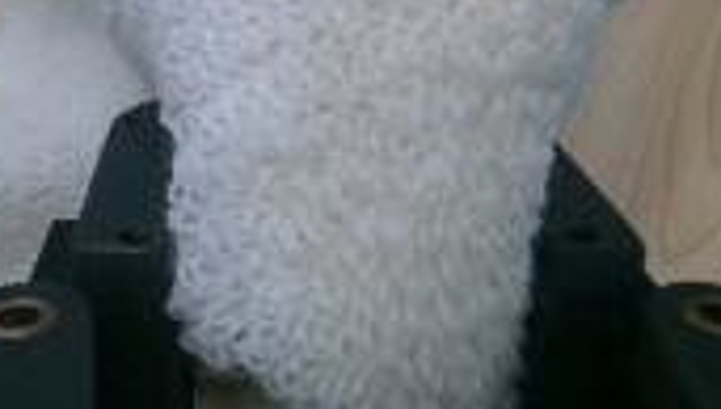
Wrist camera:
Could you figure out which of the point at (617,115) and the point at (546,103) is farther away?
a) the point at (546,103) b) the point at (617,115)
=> b
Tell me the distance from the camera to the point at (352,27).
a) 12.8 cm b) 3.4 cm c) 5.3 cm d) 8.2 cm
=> d
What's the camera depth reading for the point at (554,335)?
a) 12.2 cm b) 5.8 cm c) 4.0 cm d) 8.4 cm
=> d
